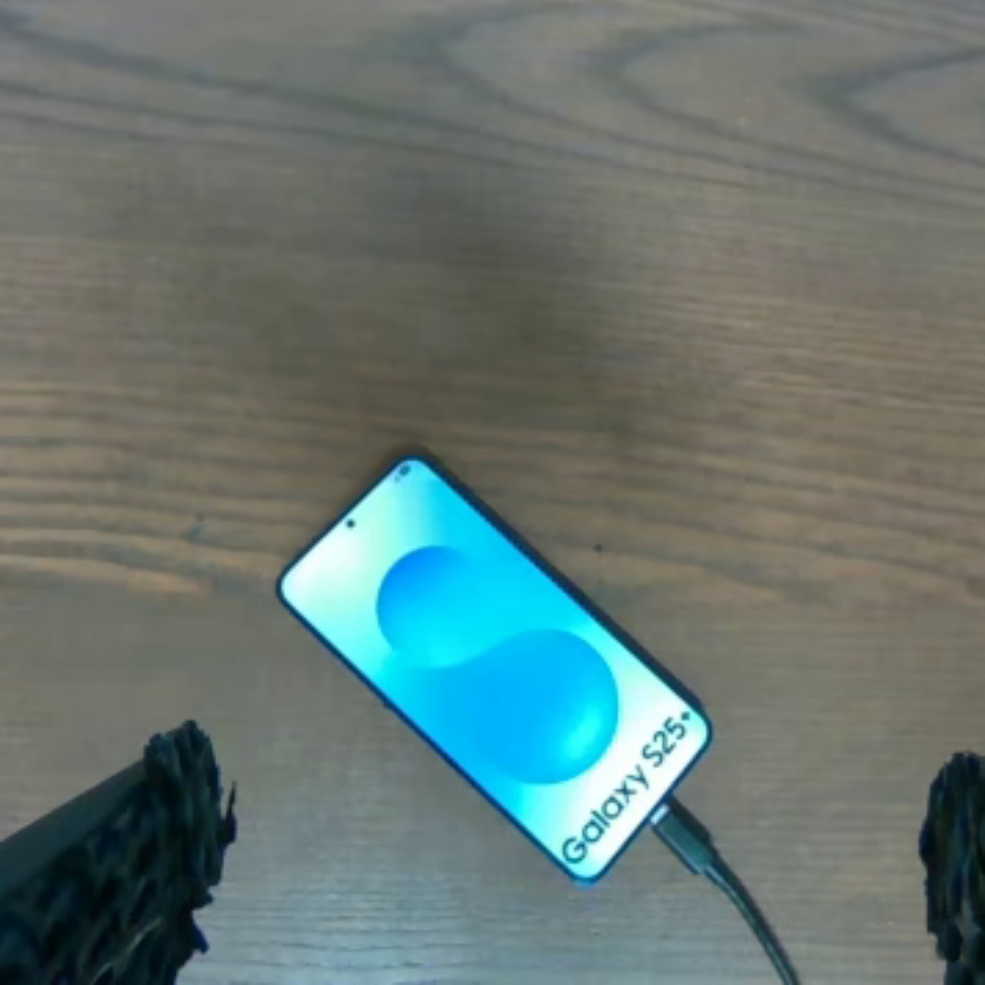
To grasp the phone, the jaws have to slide left.
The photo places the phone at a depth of 32.4 centimeters.
